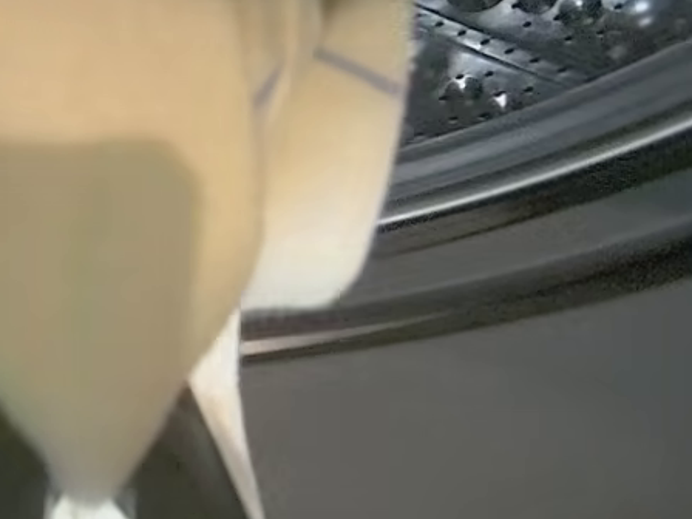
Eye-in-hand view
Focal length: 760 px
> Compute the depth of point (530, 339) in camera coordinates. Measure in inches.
6.5 in
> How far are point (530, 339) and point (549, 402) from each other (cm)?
1.2 cm
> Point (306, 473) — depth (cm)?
16.5 cm
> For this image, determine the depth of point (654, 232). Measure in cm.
16.0 cm
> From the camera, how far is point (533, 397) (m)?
0.162 m
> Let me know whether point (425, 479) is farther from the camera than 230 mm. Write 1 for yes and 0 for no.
0
